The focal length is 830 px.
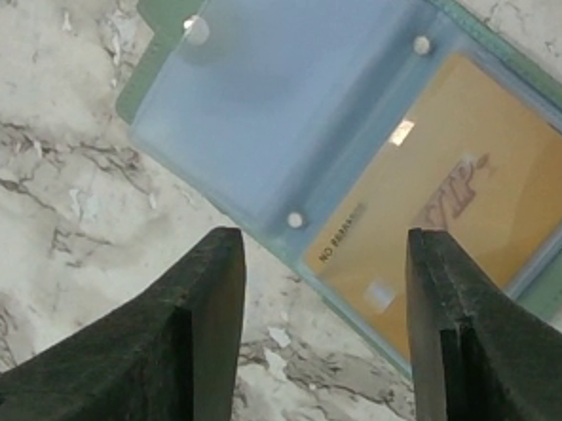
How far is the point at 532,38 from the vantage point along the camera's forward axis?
0.757 feet

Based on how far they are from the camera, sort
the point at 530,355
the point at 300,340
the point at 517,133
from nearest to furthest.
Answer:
1. the point at 530,355
2. the point at 517,133
3. the point at 300,340

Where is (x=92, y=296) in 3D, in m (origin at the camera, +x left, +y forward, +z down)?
(0.071, 0.329, 0.033)

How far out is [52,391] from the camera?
80mm

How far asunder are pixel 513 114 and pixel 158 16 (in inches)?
4.56

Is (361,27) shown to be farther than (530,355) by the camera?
Yes

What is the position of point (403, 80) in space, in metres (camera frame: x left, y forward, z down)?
(-0.037, 0.240, -0.039)

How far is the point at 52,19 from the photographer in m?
0.31

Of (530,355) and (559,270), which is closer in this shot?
(530,355)

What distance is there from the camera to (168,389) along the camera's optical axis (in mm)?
89

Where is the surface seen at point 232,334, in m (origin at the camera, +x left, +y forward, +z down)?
(0.007, 0.134, 0.019)

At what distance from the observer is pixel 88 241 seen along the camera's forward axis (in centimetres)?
32.4

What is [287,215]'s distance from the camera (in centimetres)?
26.7

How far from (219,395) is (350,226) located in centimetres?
14.1

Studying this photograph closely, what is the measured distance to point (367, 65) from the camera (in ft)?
0.80

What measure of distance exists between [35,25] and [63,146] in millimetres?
47

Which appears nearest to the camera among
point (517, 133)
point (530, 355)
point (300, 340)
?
point (530, 355)

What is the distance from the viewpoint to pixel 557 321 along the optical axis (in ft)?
0.80

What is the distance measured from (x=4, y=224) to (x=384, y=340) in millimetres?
168

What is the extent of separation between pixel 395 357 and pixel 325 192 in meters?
0.06

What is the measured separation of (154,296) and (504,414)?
0.184 feet

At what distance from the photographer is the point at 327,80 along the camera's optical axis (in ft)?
0.82

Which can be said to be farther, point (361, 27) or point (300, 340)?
point (300, 340)
